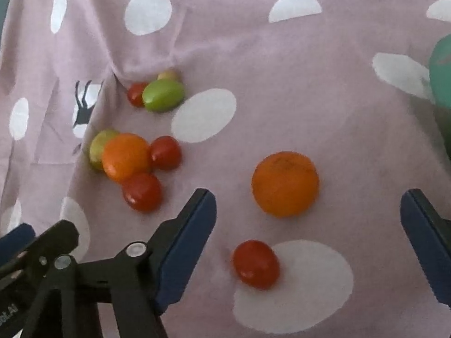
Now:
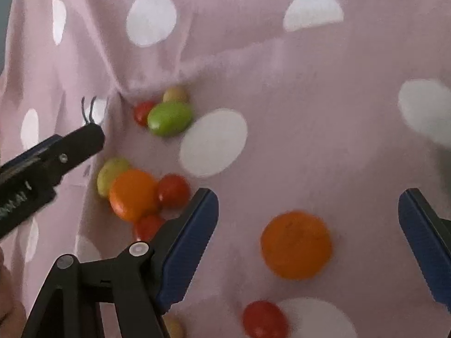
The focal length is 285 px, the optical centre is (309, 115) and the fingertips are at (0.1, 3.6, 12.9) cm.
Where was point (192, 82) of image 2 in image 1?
[184, 66]
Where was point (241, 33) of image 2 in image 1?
[230, 25]
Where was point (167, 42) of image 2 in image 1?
[162, 32]
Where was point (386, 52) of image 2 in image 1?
[360, 36]
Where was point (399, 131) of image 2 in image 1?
[374, 96]
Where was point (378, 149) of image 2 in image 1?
[357, 111]
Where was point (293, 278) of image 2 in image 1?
[284, 215]
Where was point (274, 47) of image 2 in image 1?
[260, 36]
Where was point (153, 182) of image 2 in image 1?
[146, 145]
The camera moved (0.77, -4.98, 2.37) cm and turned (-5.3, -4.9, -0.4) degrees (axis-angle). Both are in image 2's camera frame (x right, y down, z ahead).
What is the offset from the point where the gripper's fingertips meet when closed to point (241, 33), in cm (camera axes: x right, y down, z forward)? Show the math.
Match in image 1: (230, 25)
Lens distortion: too large to triangulate
Depth: about 29.7 cm
Right of the camera: about -7.5 cm
Down from the camera: about -8.9 cm
Offset = (right, down, depth) - fingertips = (-7.5, -8.9, 29.7) - (0.1, 3.6, 12.9) = (-7.6, -12.5, 16.8) cm
Between the fingers? no
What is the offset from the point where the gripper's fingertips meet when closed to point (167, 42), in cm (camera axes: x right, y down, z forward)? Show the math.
Match in image 1: (162, 32)
Lens distortion: too large to triangulate
Depth: about 28.8 cm
Right of the camera: about -16.2 cm
Down from the camera: about -8.3 cm
Offset = (right, down, depth) - fingertips = (-16.2, -8.3, 28.8) - (0.1, 3.6, 12.9) = (-16.3, -11.9, 15.9) cm
Between the fingers? no
